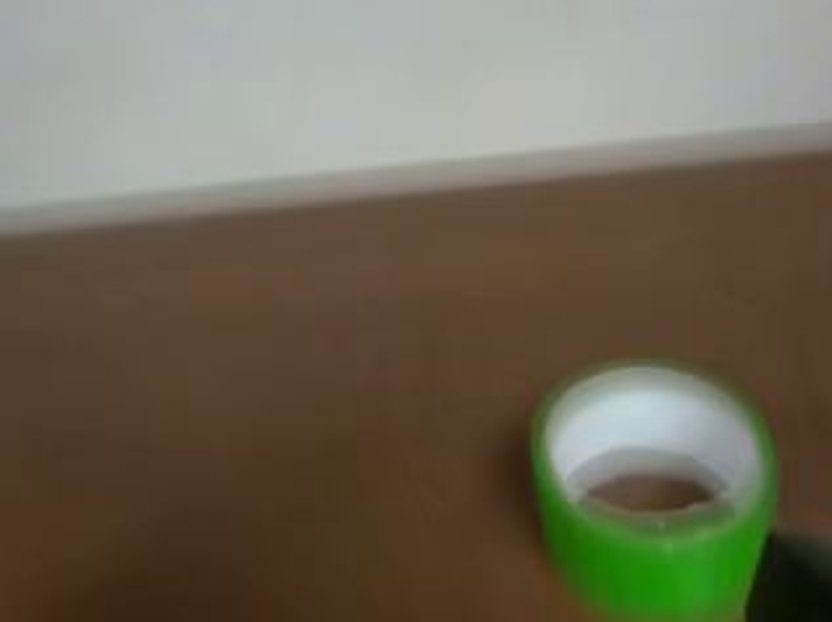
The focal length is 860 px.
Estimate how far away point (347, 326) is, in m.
0.51
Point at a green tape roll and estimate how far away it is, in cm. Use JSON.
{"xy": [639, 418], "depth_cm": 37.7}
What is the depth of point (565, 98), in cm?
61.7
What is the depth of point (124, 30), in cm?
64.7
